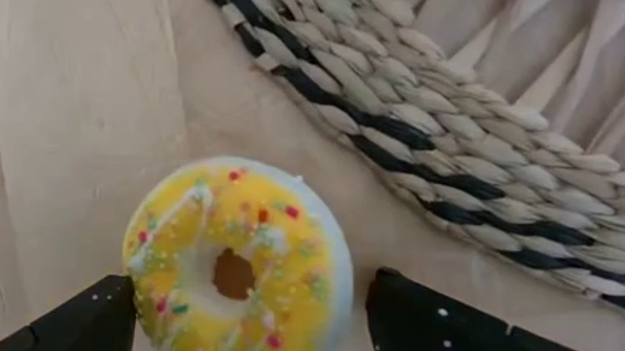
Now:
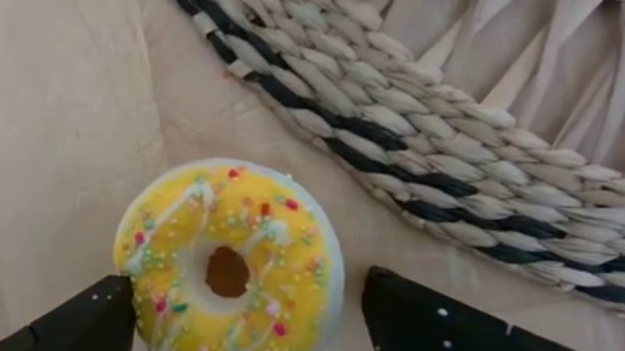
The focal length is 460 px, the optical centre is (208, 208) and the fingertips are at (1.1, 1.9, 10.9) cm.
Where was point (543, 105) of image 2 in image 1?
[579, 108]
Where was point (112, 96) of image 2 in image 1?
[137, 87]
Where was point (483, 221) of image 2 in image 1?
[509, 225]
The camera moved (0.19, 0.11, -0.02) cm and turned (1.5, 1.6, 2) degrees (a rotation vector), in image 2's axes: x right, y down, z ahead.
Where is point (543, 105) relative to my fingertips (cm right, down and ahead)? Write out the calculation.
Same point in image 1: (579, 108)
Lens distortion: small
Corrected for the turn = (579, 108) rotated by (-1.5, -1.6, -2) degrees = (553, 110)
Shift in x = 553 - 543 = 10 px
Pixels from centre = 553 - 208 = 345 px
Depth = (focal length × move right - pixels from centre × move ahead) / shift = (460 × 0.19 - 345 × (-0.02)) / 10 = (87.4 - (-6.9)) / 10 = 94.3 / 10 = 9.4 cm
Right of the camera = (x - centre x) × depth / focal length = (543 - 208) × 9.4 / 460 = 6.8 cm
Down from the camera = (y - centre y) × depth / focal length = (105 - 208) × 9.4 / 460 = -2.1 cm
Offset = (right, down, depth) - fingertips = (6.8, -2.1, 9.4) - (1.1, 1.9, 10.9) = (5.7, -4.0, -1.5) cm
Between the fingers? no
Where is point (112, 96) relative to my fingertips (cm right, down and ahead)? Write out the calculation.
Same point in image 1: (137, 87)
Lens distortion: small
Corrected for the turn = (137, 87) rotated by (-1.5, -1.6, -2) degrees = (120, 102)
Shift in x = 120 - 112 = 8 px, too small to triangulate
Estimated depth ≈ 10.3 cm
Right of the camera = (x - centre x) × depth / focal length = (112 - 208) × 10.3 / 460 = -2.1 cm
Down from the camera = (y - centre y) × depth / focal length = (96 - 208) × 10.3 / 460 = -2.5 cm
Offset = (right, down, depth) - fingertips = (-2.1, -2.5, 10.3) - (1.1, 1.9, 10.9) = (-3.2, -4.4, -0.6) cm
Between the fingers? no
